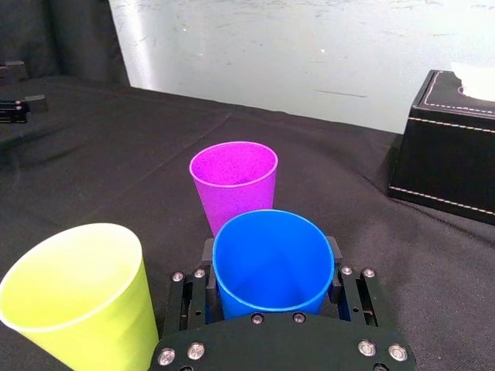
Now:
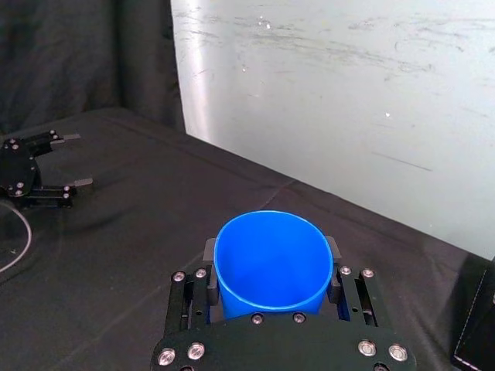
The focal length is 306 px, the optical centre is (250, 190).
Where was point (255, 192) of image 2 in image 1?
[208, 118]
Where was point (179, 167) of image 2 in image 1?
[132, 109]
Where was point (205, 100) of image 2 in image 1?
[150, 68]
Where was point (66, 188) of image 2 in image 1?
[17, 102]
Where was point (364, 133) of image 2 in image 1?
[304, 72]
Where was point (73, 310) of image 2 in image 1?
[42, 214]
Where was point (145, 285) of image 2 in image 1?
[111, 189]
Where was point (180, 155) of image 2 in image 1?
[131, 102]
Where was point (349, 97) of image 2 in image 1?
[286, 40]
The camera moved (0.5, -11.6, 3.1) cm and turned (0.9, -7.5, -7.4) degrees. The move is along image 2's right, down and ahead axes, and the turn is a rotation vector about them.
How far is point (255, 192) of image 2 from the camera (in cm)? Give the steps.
Match in image 1: (208, 118)
Lens distortion: small
With the camera's turn undone = (208, 118) rotated by (-0.9, 7.5, 7.4) degrees = (257, 121)
Parallax in y = 121 - 192 = -71 px
Pixels from centre = 121 - 190 = -69 px
Depth = (focal length · move down - pixels from centre · move ahead) / parallax = (306 · (-11.6) - (-69) · 3.1) / (-71) = (-3549.6 - (-213.9)) / (-71) = -3335.7 / (-71) = 47.0 cm
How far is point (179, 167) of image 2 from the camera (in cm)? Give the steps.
Match in image 1: (132, 109)
Lens distortion: small
With the camera's turn undone = (132, 109) rotated by (-0.9, 7.5, 7.4) degrees = (187, 106)
Parallax in y = 106 - 167 = -61 px
Pixels from centre = 106 - 190 = -84 px
Depth = (focal length · move down - pixels from centre · move ahead) / parallax = (306 · (-11.6) - (-84) · 3.1) / (-61) = (-3549.6 - (-260.4)) / (-61) = -3289.2 / (-61) = 53.9 cm
